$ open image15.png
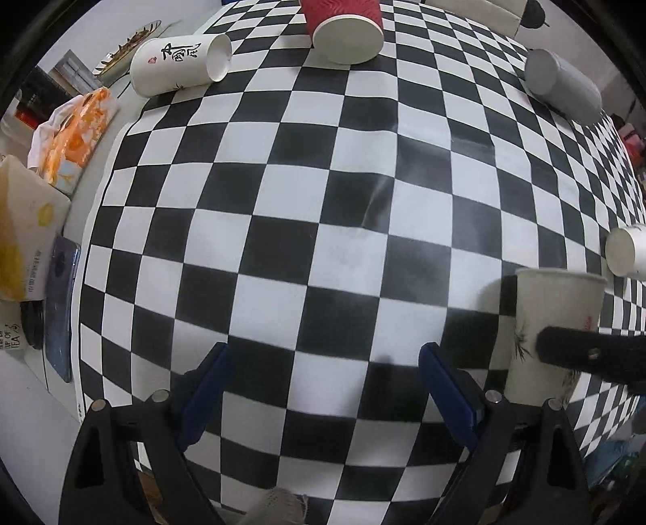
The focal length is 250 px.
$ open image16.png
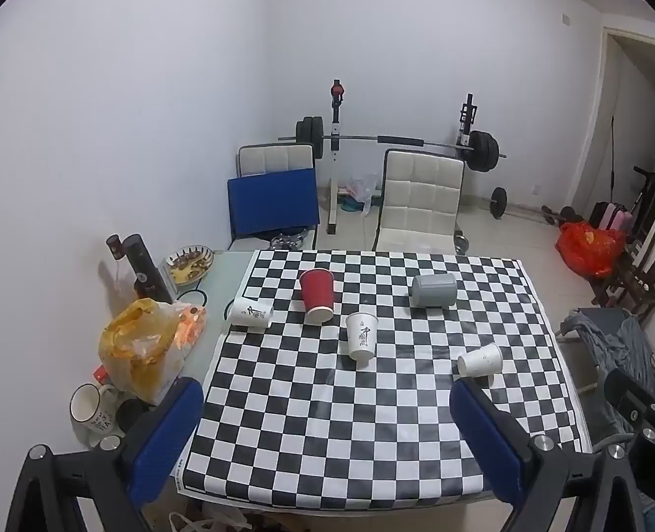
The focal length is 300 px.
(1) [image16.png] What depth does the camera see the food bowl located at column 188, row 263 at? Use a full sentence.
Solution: In camera coordinates, the food bowl located at column 188, row 263 has a depth of 88.3cm.
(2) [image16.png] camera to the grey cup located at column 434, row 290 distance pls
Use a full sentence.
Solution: The grey cup located at column 434, row 290 lies at roughly 70.9cm from the camera.
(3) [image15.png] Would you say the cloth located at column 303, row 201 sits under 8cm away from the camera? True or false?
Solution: False
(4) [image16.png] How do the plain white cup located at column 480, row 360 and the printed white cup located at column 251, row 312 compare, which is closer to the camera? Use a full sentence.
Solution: The plain white cup located at column 480, row 360 and the printed white cup located at column 251, row 312 differ in depth, and the closer of them is the plain white cup.
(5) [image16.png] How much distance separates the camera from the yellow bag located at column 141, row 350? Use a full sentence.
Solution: Looking through the camera, the yellow bag located at column 141, row 350 is about 41.2cm away.
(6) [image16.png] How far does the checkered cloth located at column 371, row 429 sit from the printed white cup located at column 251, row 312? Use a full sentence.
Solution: The estimated distance from the checkered cloth located at column 371, row 429 to the printed white cup located at column 251, row 312 is 36.9cm.
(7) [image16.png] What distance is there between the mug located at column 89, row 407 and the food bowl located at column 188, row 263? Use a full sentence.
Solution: In the real scene, the mug located at column 89, row 407 and the food bowl located at column 188, row 263 are separated by 53.7cm, point to point.
